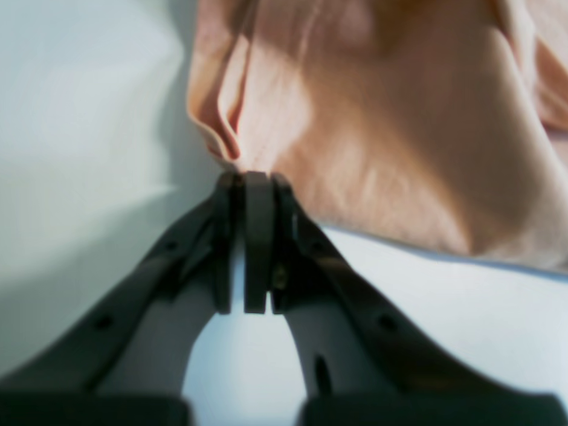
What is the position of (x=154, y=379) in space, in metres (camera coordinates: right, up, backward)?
(-0.028, -0.035, -0.067)

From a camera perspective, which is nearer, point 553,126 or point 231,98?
point 231,98

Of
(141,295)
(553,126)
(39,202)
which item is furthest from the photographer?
(553,126)

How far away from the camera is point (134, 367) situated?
0.057 meters

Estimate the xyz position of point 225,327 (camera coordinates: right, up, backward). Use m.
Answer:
(-0.022, -0.042, -0.118)

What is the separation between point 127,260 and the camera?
0.113m

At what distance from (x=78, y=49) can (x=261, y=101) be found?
0.073 m

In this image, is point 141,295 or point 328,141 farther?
point 328,141

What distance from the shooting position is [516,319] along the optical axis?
6.25 inches

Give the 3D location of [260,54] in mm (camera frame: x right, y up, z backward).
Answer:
(-10, 64, -132)

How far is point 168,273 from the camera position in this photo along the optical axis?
0.072 metres

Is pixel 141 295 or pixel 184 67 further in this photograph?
pixel 184 67

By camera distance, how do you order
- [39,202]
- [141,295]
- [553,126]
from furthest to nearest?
[553,126] → [39,202] → [141,295]

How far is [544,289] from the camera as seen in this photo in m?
0.162

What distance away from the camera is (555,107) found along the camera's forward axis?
0.175 meters

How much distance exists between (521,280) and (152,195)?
16.7 centimetres

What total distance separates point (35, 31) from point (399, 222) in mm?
163

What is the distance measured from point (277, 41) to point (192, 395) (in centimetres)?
14.0

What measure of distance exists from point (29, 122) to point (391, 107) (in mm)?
145

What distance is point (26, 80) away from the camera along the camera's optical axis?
11.5 centimetres

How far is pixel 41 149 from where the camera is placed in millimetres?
113

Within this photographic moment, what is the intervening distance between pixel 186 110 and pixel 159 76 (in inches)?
0.67

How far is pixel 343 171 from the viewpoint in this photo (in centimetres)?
13.6
